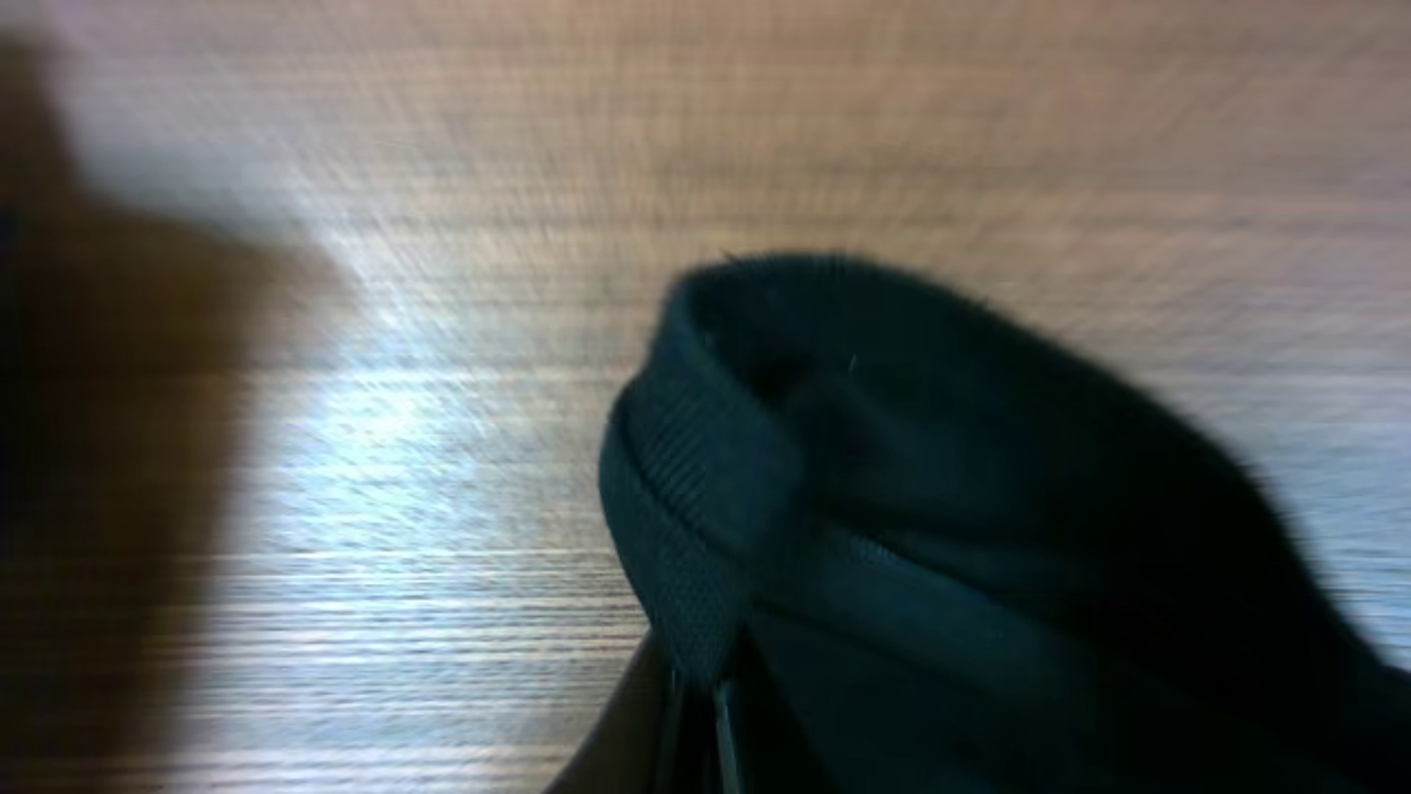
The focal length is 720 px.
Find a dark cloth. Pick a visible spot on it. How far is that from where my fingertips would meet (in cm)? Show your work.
Where the fingertips would meet: at (700, 652), depth ≈ 9.5 cm
Dark cloth: at (953, 552), depth ≈ 12.3 cm
Forward = object depth − fingertip depth = 12.3 − 9.5 = 2.8 cm
Right of the fingertips ≈ 4.3 cm
Down from the fingertips ≈ -0.7 cm
Total distance = √(forward² + right² + down²) = √(2.8² + 4.3² + (-0.7)²) = 5.2 cm
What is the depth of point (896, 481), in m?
0.124
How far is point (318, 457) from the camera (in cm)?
13.1
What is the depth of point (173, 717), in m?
0.127
